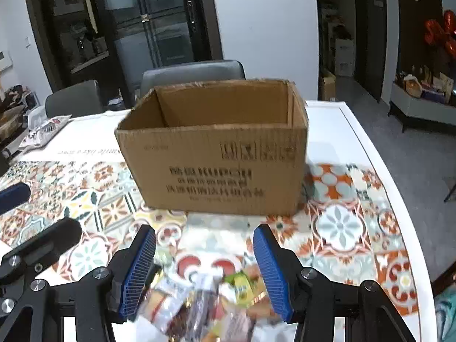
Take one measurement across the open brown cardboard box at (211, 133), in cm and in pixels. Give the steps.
Real size ≈ 20.8 cm
Opposite edges: (211, 80), (211, 213)
Size in the image = 213 - 80 = 133 px
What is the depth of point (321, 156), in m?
0.40
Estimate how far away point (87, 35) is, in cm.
252.4
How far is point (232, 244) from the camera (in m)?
0.29
